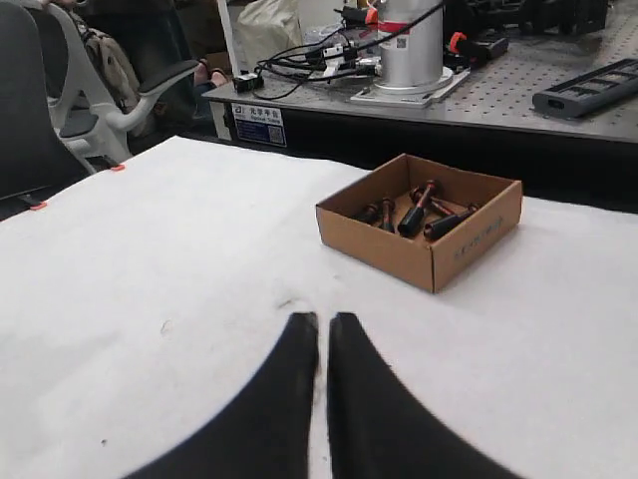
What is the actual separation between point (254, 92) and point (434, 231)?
1.760 feet

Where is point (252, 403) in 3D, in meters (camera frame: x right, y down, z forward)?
(-0.011, 0.030, 0.078)

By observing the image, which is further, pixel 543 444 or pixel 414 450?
pixel 543 444

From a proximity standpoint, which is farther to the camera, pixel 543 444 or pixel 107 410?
pixel 107 410

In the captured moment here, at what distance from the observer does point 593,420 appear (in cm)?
32.2

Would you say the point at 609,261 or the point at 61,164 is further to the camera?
the point at 61,164

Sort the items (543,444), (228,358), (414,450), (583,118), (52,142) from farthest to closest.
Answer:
(52,142), (583,118), (228,358), (543,444), (414,450)

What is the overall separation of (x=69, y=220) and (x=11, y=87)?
0.778m

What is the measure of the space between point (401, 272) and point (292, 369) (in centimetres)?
38.3

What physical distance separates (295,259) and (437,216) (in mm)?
163

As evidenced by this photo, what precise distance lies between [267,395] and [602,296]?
41.6 centimetres

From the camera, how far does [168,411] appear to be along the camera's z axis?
1.250ft

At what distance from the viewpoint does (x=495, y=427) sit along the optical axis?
1.078ft

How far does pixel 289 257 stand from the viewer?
535mm

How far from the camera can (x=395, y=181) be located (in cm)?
59.8

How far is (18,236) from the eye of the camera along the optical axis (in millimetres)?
676

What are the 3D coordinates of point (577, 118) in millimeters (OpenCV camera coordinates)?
(313, -123, 604)

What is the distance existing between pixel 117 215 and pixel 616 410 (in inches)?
24.21

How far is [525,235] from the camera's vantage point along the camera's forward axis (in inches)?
19.86

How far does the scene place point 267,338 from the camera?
433 millimetres

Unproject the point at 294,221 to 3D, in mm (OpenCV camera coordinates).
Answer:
(-34, 3, 599)

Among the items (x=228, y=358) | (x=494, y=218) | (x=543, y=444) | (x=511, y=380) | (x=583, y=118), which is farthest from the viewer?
(x=583, y=118)

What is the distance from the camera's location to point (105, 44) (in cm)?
198.9
